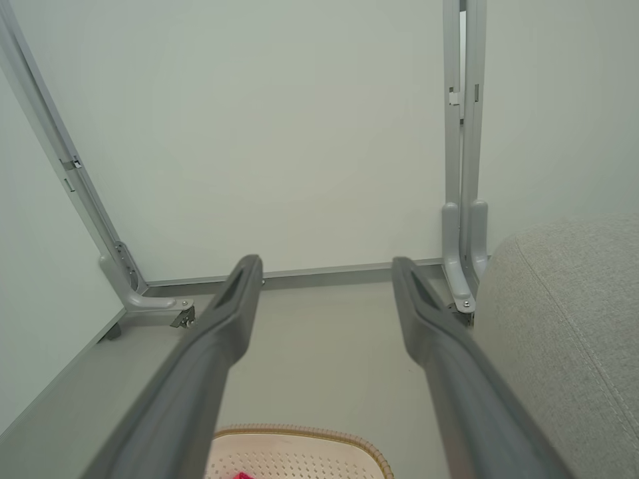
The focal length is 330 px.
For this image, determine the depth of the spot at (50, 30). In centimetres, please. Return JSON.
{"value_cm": 71.8}
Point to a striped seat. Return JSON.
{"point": null}
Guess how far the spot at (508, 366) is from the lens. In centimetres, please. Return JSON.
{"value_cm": 36.9}
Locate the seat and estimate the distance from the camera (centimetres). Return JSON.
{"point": [608, 320], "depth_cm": 28.5}
